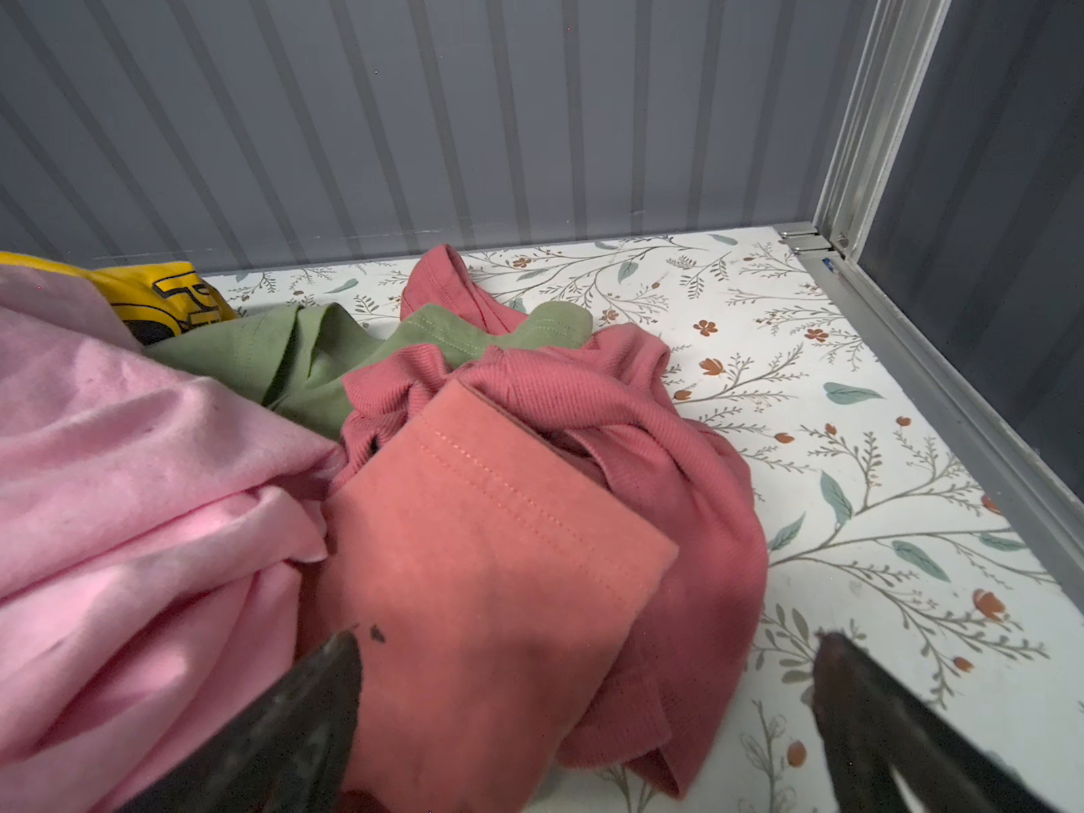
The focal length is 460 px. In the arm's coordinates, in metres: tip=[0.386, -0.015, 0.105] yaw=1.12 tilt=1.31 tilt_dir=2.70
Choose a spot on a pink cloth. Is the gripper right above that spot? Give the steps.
Pink cloth: pixel (144, 489)
Spot straight below the gripper: (589, 730)
Gap right in the picture ≈ -0.128 m
Gap up in the picture ≈ 0.046 m
Picture right, in the arm's axes = (cos(yaw), sin(yaw)) = (cos(1.12), sin(1.12)) = (0.436, 0.900)
Picture up, in the arm's axes = (-sin(yaw), cos(yaw)) = (-0.900, 0.436)
Move = gap right × picture right + gap up × picture up = -0.128 × (0.436, 0.900) + 0.046 × (-0.900, 0.436) = (-0.097, -0.095) m
Goal = tip + move = (0.386, -0.015) + (-0.097, -0.095) = (0.289, -0.110) m
Distance to move = √((-0.097)² + (-0.095)²) = 0.136 m
Lined up (within 0.02 m)? 0.136 ≥ 0.02, so no
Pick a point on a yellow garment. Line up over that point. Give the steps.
Yellow garment: pixel (162, 300)
Spot straight below the gripper: (589, 730)
Gap right in the picture ≈ -0.229 m
Gap up in the picture ≈ 0.181 m
Picture right, in the arm's axes = (cos(yaw), sin(yaw)) = (cos(1.12), sin(1.12)) = (0.436, 0.900)
Picture up, in the arm's axes = (-sin(yaw), cos(yaw)) = (-0.900, 0.436)
Move = gap right × picture right + gap up × picture up = -0.229 × (0.436, 0.900) + 0.181 × (-0.900, 0.436) = (-0.263, -0.127) m
Goal = tip + move = (0.386, -0.015) + (-0.263, -0.127) = (0.123, -0.142) m
Distance to move = √((-0.263)² + (-0.127)²) = 0.292 m
Lined up before moving (within 0.02 m)? 0.292 ≥ 0.02, so no
